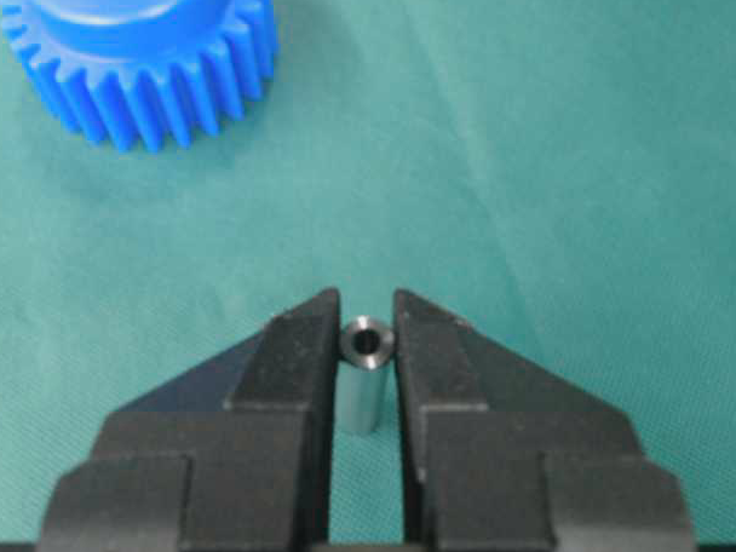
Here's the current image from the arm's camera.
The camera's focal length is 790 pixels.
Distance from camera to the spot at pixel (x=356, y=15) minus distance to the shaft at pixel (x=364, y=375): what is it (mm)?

Just about 124 mm.

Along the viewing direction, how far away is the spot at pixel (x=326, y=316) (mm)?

I'd say 134 mm.

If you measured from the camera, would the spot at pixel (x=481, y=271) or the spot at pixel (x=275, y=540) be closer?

The spot at pixel (x=275, y=540) sits closer.

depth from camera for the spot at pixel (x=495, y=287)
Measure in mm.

218 mm, roughly.

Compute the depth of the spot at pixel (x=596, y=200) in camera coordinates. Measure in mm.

Estimated at 231 mm.

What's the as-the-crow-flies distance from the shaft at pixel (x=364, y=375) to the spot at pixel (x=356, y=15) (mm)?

The distance is about 164 mm.

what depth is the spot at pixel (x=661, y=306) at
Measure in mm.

Depth: 214 mm.

